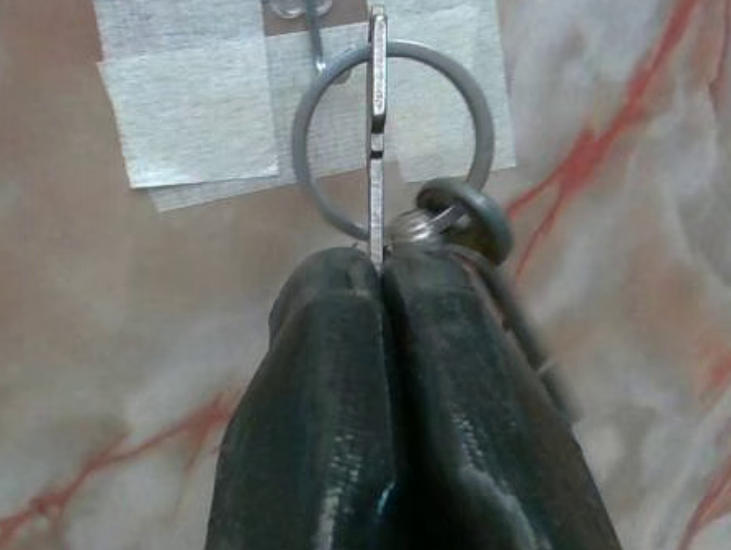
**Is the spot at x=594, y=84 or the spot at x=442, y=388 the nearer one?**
spot at x=442, y=388

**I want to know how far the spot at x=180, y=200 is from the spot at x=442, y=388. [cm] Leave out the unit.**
11.1

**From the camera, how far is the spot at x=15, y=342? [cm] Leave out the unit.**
15.4

